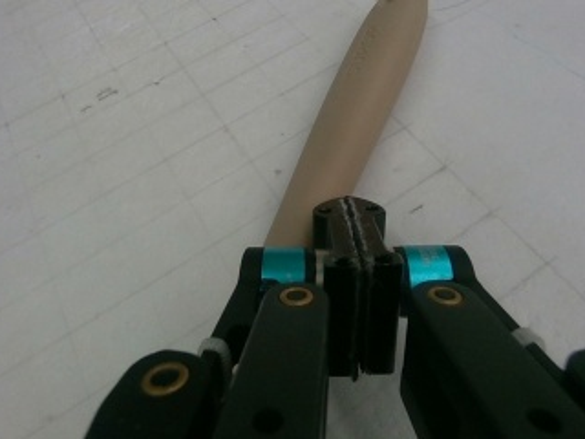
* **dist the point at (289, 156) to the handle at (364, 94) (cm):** 3.8
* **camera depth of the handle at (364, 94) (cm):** 10.0
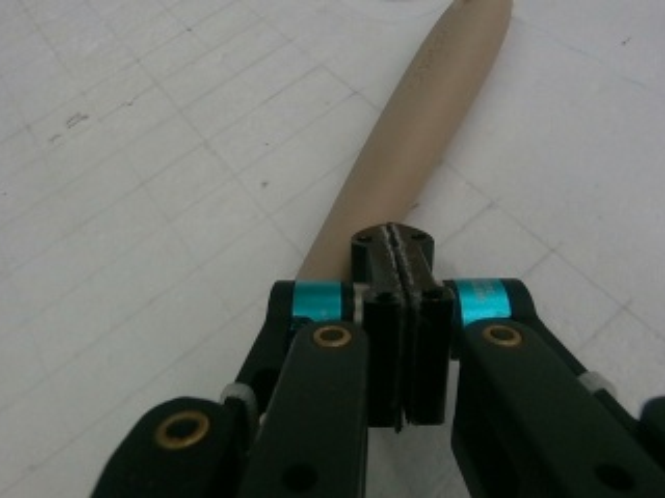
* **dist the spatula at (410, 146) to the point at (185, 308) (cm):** 7.0
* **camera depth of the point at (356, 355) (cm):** 6.2
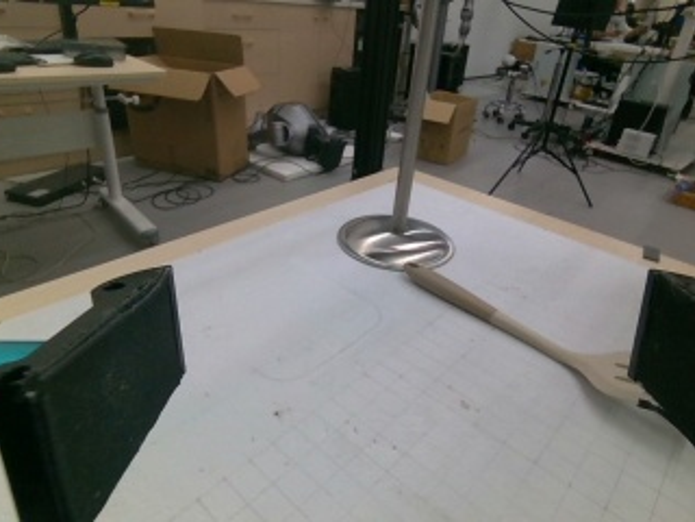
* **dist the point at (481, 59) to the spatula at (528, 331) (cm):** 421.2
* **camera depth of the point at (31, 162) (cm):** 216.7
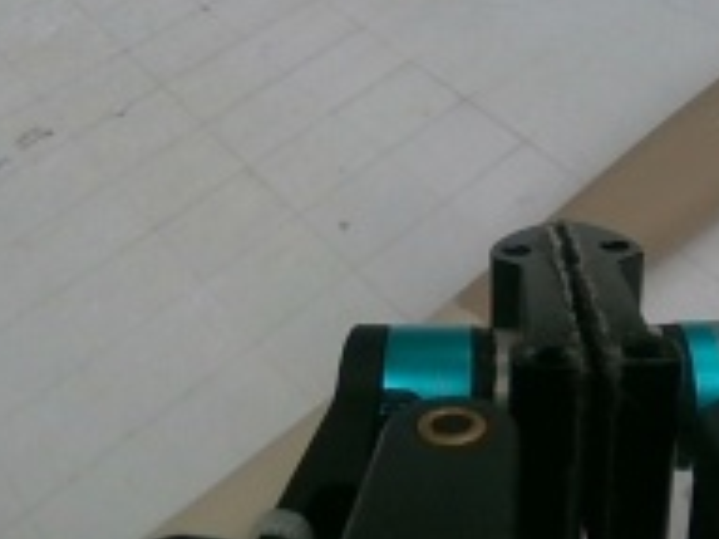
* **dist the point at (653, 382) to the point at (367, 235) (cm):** 10.6
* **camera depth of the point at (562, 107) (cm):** 18.1
